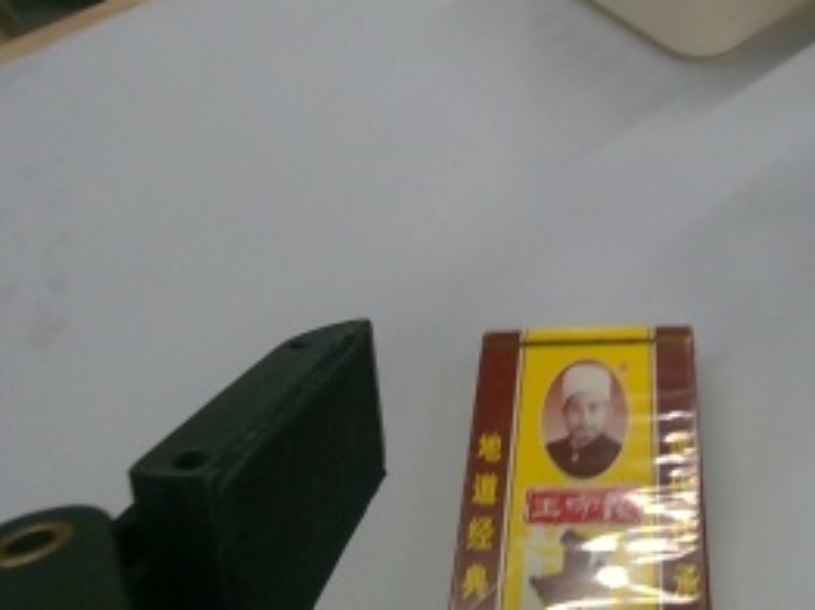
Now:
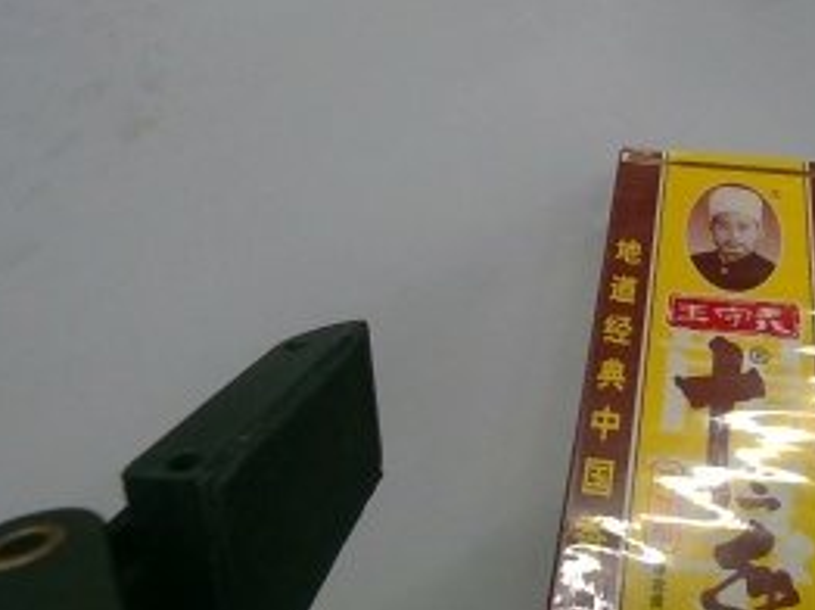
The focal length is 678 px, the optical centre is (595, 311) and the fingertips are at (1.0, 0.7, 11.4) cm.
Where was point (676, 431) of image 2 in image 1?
out of view
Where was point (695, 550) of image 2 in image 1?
out of view
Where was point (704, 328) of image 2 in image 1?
[556, 522]
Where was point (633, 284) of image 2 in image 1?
[493, 483]
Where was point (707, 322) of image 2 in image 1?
[559, 515]
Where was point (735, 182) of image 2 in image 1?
[587, 357]
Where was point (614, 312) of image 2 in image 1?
[476, 515]
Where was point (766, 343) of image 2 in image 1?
[612, 531]
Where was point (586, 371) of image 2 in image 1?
[452, 582]
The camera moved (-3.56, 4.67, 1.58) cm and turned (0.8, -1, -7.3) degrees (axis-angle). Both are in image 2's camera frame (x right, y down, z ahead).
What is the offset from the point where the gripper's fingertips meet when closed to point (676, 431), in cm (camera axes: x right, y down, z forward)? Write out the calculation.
Match in image 1: out of view, so can't triangulate
Depth by eye ≈ 12.9 cm
Right of the camera = (x − centre x) × depth ÷ focal length = (676 − 595) × 12.9 ÷ 678 = 1.5 cm
Down from the camera = (y − centre y) × depth ÷ focal length = (431 − 311) × 12.9 ÷ 678 = 2.3 cm
From the fingertips = (right, down, depth) − fingertips = (1.5, 2.3, 12.9) − (1.0, 0.7, 11.4) = (0.5, 1.6, 1.5) cm
Is that point where the fingertips would close? no
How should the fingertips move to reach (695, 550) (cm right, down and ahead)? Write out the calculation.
Match in image 1: out of view, so can't triangulate
Depth by eye ≈ 11.6 cm
Right of the camera = (x − centre x) × depth ÷ focal length = (695 − 595) × 11.6 ÷ 678 = 1.7 cm
Down from the camera = (y − centre y) × depth ÷ focal length = (550 − 311) × 11.6 ÷ 678 = 4.1 cm
From the fingertips = (right, down, depth) − fingertips = (1.7, 4.1, 11.6) − (1.0, 0.7, 11.4) = (0.7, 3.4, 0.2) cm
Is that point where the fingertips would close? no
